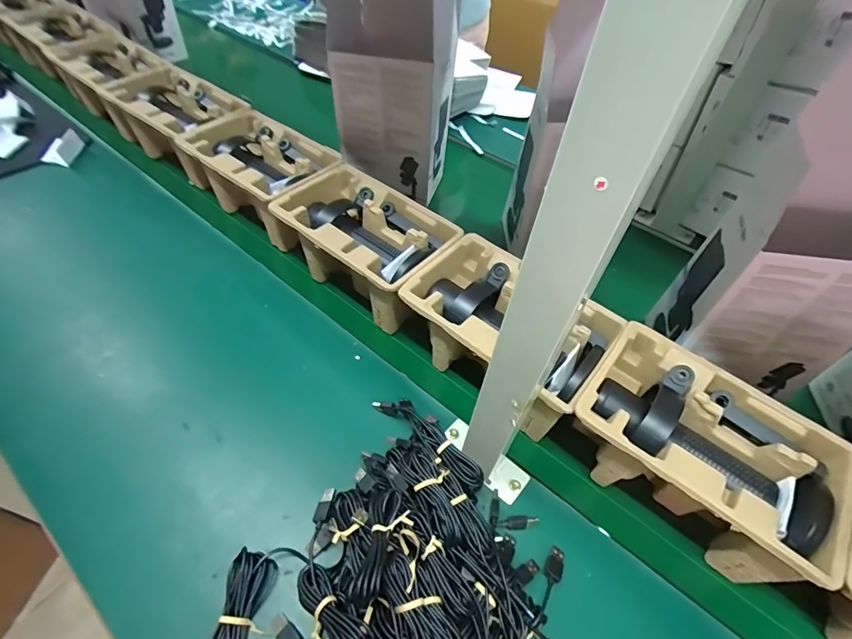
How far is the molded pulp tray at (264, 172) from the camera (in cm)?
68.5
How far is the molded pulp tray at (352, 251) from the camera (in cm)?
60.1
